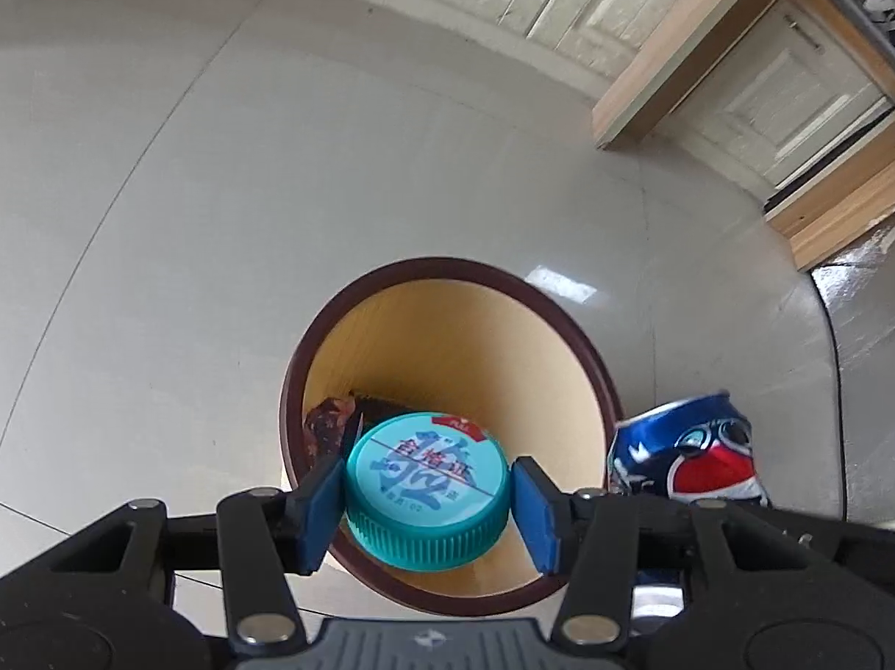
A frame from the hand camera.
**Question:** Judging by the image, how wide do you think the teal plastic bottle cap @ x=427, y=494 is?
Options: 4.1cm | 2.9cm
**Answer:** 4.1cm

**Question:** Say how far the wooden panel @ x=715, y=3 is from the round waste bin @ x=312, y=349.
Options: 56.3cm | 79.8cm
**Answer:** 79.8cm

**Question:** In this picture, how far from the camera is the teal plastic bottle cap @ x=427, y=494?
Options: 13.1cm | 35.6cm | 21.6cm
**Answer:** 13.1cm

